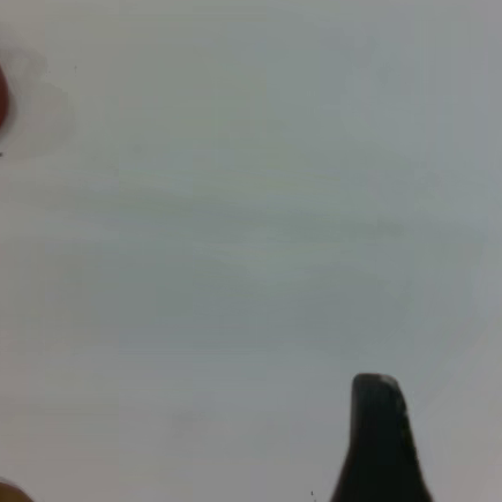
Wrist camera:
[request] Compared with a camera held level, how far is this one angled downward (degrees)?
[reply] 62°.
